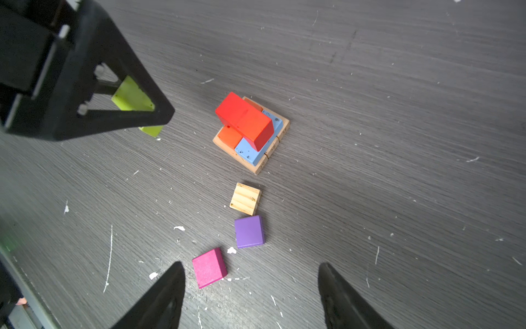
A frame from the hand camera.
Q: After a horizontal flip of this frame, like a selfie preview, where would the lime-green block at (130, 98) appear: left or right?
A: right
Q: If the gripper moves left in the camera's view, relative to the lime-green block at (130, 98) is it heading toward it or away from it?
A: toward it
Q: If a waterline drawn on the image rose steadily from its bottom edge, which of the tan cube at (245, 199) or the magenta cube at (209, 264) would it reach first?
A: the magenta cube
